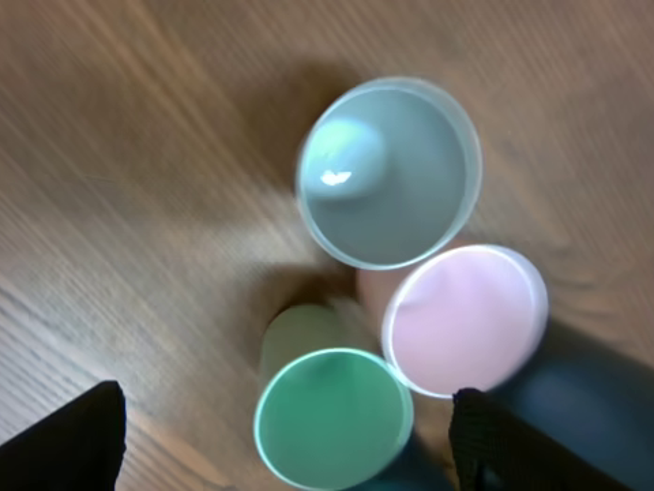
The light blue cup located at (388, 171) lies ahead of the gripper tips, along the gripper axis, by 18.0 centimeters.
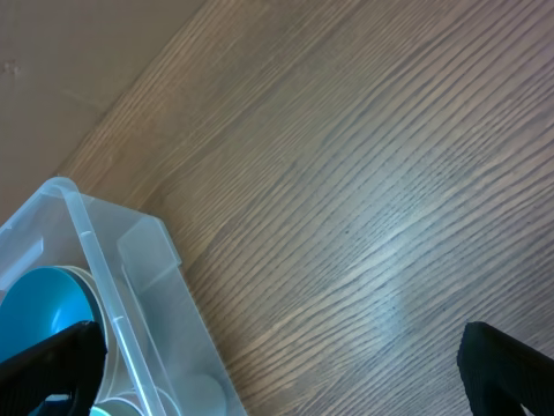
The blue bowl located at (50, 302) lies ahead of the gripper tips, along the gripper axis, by 27.4 centimeters.
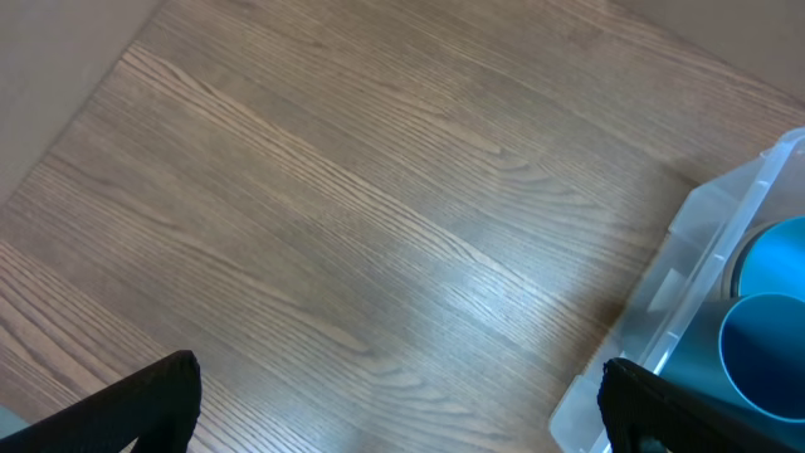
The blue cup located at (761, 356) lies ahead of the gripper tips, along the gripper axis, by 20.7 centimeters.
